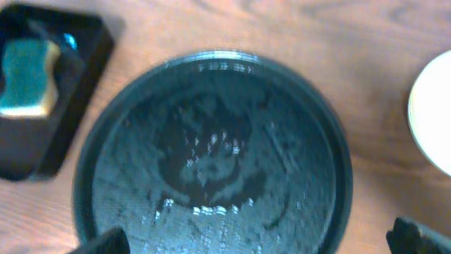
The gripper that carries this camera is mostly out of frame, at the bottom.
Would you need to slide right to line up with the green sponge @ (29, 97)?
No

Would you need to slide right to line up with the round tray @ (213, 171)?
No

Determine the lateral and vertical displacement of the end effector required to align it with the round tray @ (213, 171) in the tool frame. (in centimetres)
You'd move 5.3cm left and 10.9cm down.

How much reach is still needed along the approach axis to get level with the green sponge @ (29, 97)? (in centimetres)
Close to 30.2cm.

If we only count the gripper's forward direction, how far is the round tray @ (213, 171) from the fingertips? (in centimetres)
24.4cm along the approach axis.

